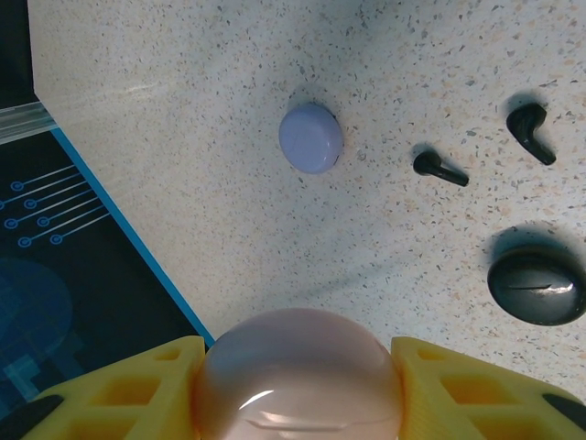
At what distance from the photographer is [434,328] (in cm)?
27.8

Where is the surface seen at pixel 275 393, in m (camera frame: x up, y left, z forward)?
(-0.036, 0.004, 0.075)

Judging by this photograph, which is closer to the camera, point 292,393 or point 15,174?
point 292,393

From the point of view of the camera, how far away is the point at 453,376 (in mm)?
70

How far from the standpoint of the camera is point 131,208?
56.2 cm

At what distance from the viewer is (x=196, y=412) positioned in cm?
7.7

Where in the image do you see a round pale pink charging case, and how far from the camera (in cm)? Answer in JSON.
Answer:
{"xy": [298, 376], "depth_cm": 7.5}

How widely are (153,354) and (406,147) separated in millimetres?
192

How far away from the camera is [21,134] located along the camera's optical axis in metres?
0.621

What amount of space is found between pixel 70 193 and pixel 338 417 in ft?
2.314

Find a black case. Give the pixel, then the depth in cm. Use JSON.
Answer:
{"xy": [537, 286], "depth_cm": 19.1}

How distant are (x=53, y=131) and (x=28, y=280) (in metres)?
0.276

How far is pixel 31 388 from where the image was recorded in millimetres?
519

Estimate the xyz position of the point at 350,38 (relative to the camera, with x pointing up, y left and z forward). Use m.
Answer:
(0.111, -0.033, 0.213)

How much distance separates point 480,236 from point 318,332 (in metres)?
0.177

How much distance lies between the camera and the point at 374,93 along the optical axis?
0.219m

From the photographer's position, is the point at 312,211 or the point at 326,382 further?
the point at 312,211

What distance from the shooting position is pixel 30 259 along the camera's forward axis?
1.880 ft

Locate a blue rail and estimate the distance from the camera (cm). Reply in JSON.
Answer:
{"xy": [116, 213], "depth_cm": 64.2}

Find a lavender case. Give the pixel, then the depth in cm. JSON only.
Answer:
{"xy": [311, 137], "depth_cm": 24.3}
